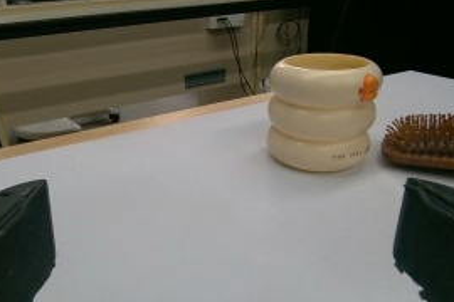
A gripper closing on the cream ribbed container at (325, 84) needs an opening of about 0.099 m.
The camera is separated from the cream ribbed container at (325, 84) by 0.315 m.
